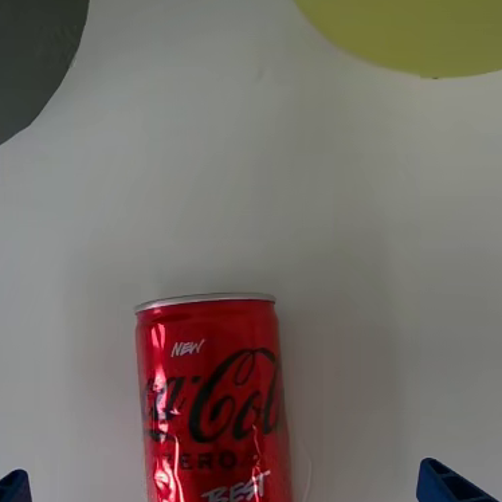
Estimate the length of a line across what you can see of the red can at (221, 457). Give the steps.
True span ≈ 5.0 cm
Edge pixels: (146, 463), (289, 452)
Span in the image = √((289 − 146)² + (463 − 452)²) = 143 px
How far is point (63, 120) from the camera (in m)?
0.25
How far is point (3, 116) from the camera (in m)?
0.24
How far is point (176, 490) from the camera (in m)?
0.17
